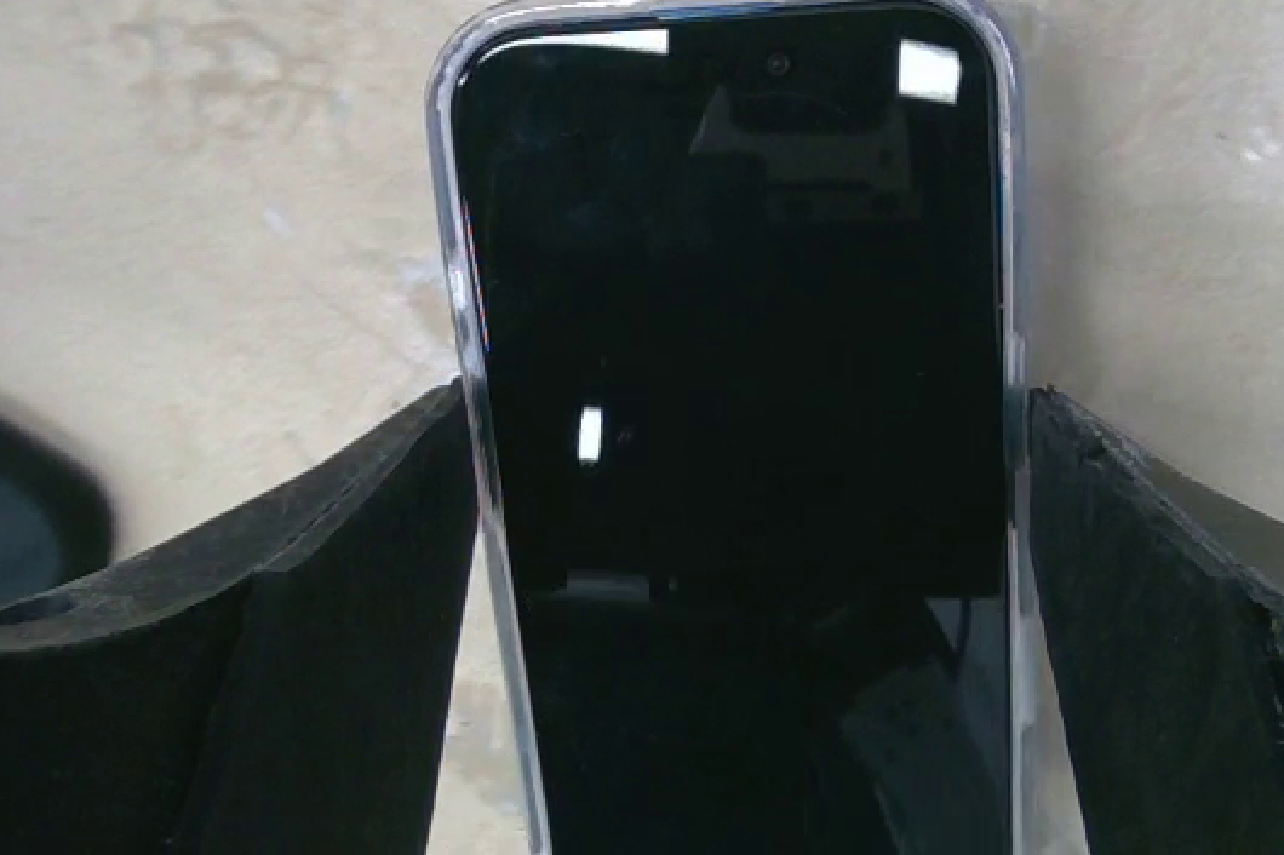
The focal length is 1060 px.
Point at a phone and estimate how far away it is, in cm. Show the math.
Pixel: (728, 151)
Opposite edges: (470, 423), (1024, 412)
Apparent span = √((1024 − 470)² + (423 − 412)²) = 554 px
Real span ≈ 7.3 cm
Depth = focal length × real span ÷ apparent span = 1060 × 7.3 ÷ 554 = 14.0 cm
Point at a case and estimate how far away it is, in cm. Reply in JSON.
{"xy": [555, 13], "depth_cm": 12.9}
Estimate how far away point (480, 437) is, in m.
0.141
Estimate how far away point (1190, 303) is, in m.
0.146
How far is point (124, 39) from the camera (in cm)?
19.6
